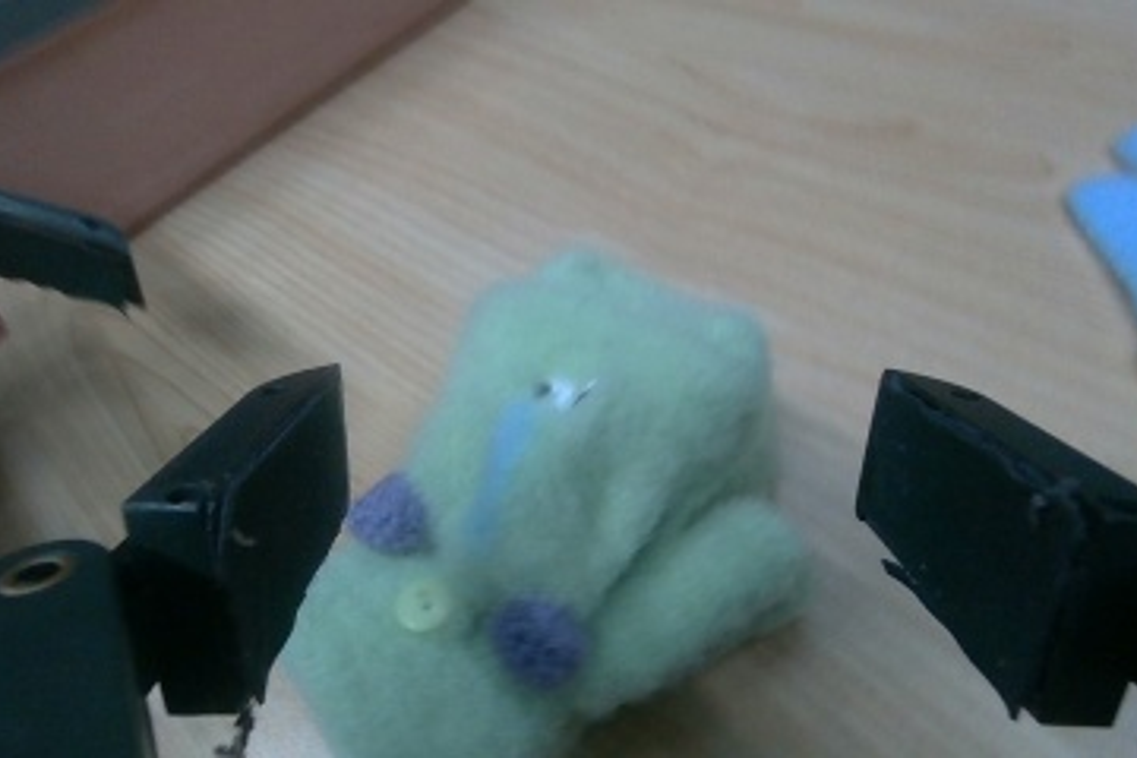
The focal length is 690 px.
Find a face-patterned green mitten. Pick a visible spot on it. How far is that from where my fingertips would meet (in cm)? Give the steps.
Where the fingertips would meet: pixel (590, 418), depth ≈ 11.2 cm
Face-patterned green mitten: pixel (566, 557), depth ≈ 12.1 cm
Ahead = object depth - fingertip depth = 12.1 - 11.2 = 0.9 cm
Right of the fingertips ≈ -0.3 cm
Down from the fingertips ≈ 2.5 cm
Distance = √(ahead² + right² + down²) = √(0.9² + (-0.3)² + 2.5²) = 2.7 cm
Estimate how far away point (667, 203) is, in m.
0.227
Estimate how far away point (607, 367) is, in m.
0.130
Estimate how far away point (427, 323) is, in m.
0.215
